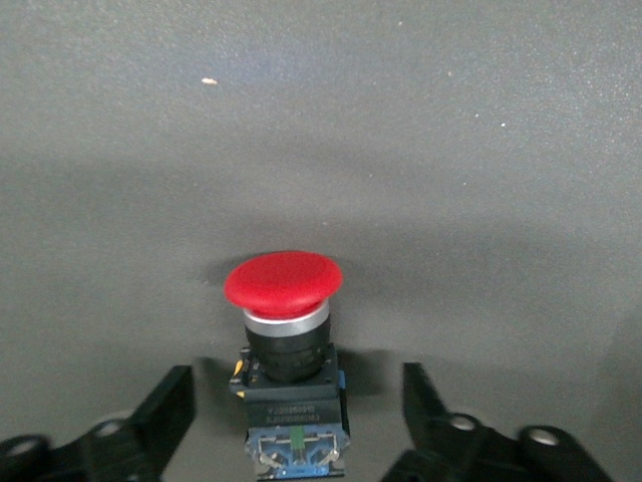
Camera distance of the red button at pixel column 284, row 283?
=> 12.2 cm
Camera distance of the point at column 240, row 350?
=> 15.8 cm
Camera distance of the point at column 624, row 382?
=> 16.3 cm
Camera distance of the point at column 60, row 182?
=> 14.0 cm
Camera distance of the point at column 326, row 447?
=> 13.7 cm
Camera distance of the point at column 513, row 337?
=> 15.7 cm
